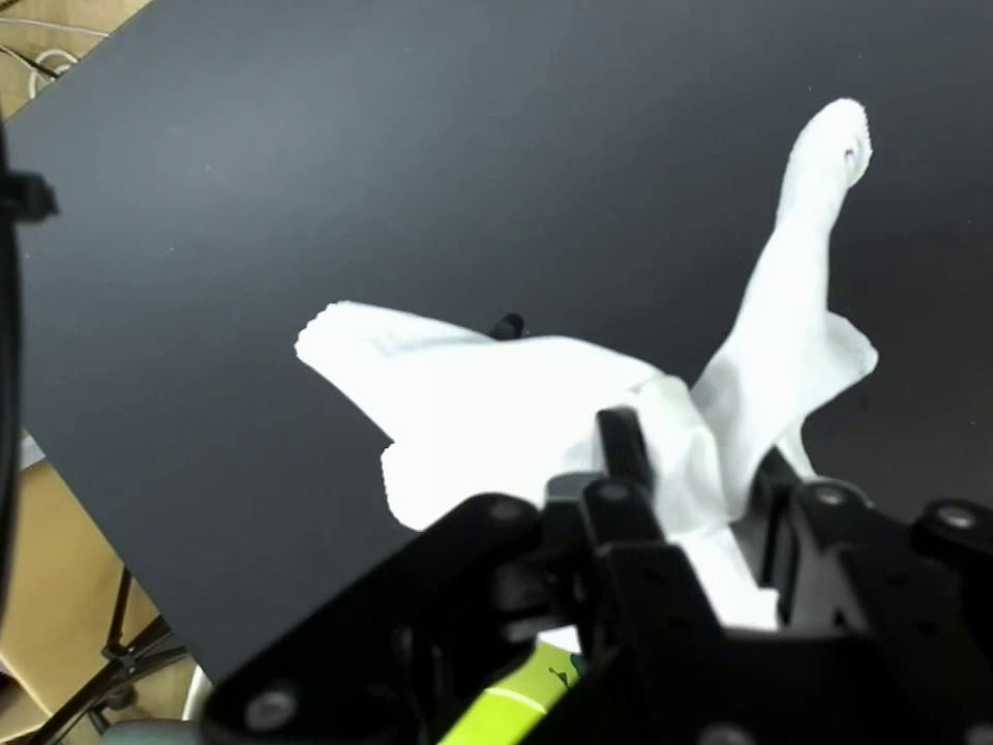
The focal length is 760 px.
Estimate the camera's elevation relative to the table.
39.7 cm
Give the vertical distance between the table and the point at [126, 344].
0.0 cm
